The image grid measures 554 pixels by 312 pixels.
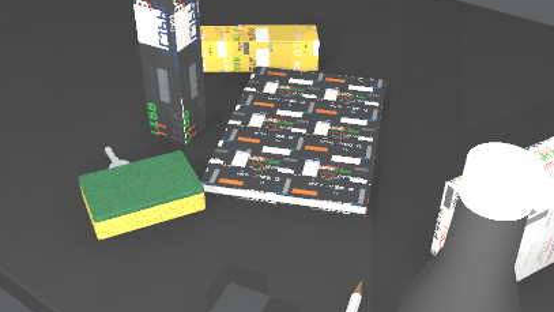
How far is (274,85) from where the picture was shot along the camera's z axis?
0.74 meters

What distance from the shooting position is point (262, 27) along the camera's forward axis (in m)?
0.79

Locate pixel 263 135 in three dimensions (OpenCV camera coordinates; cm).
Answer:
(-1.4, -2.1, 65.5)

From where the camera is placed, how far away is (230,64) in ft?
2.55

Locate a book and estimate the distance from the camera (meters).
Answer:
(300,141), 0.647 meters

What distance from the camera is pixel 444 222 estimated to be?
51.0cm

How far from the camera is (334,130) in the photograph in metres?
0.66

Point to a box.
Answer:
[259,48]

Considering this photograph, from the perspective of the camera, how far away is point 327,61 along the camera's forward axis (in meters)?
0.81

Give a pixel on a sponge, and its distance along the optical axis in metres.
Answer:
(142, 194), 0.556 metres

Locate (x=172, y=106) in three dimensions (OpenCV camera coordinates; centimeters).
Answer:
(-10.5, -4.9, 64.0)

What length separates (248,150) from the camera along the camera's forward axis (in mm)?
633

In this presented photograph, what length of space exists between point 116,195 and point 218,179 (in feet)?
0.31

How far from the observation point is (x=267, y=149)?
636 mm

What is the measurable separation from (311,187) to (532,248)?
197 millimetres
